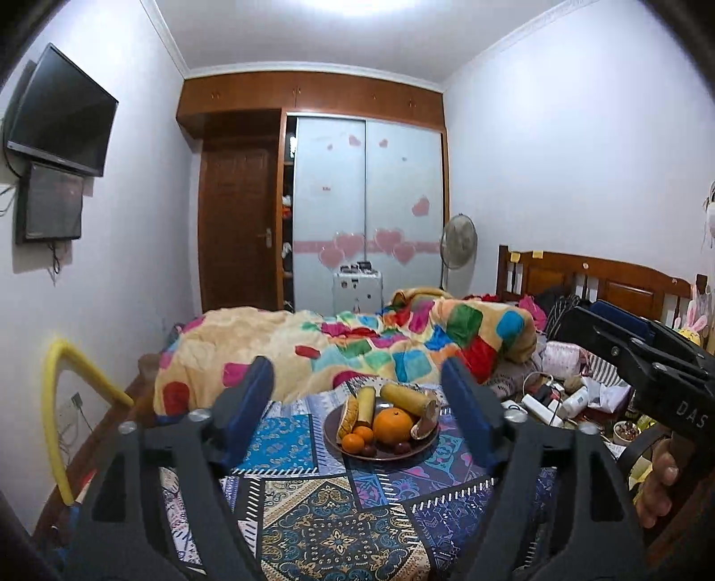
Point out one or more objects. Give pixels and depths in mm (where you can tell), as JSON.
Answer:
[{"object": "long tan cut-ended root", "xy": [409, 398], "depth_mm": 400}, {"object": "patterned patchwork bedspread", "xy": [312, 527]}, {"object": "bumpy yellow corn-like cob", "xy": [347, 415], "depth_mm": 394}, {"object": "large round orange", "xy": [392, 425], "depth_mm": 374}, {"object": "round dark brown plate", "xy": [333, 439], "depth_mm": 384}]

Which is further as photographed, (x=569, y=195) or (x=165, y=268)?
(x=165, y=268)

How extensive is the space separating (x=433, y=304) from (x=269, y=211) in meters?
2.104

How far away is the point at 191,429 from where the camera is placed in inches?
2.83

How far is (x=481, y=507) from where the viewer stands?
0.776 feet

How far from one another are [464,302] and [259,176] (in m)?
2.398

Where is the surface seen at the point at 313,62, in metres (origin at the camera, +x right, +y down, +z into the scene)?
(-0.411, -2.025, 1.823)

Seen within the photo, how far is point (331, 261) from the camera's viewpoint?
2262 millimetres

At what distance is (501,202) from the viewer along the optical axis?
172.5cm

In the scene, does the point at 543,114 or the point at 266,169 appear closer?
the point at 543,114

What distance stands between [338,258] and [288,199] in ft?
2.185

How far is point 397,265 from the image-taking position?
238.1 centimetres

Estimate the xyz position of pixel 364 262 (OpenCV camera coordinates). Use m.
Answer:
(0.046, -0.203, 2.120)

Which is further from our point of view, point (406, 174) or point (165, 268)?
point (406, 174)

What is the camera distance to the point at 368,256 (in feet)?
7.614

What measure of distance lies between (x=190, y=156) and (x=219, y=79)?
882 millimetres

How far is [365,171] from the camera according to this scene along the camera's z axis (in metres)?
2.204

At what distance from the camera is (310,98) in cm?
193.9
